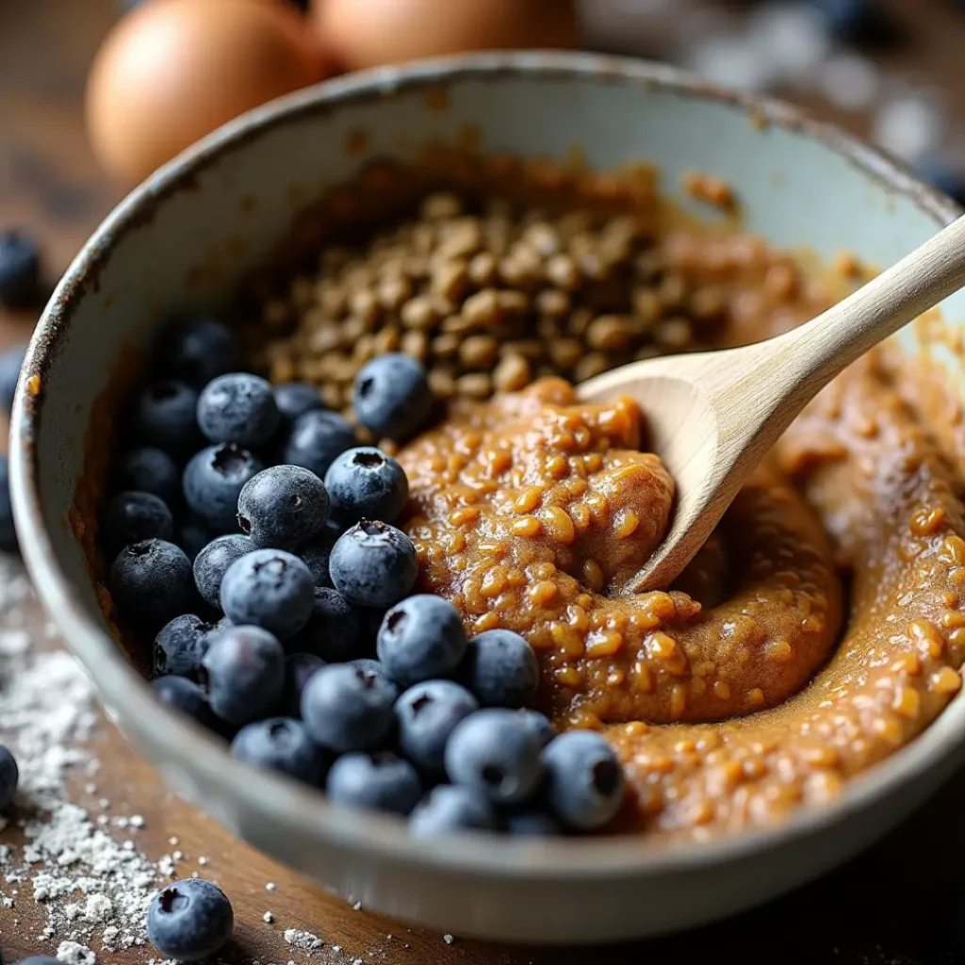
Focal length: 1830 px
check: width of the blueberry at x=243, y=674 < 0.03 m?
yes
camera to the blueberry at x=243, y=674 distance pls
Its depth is about 0.28 m.
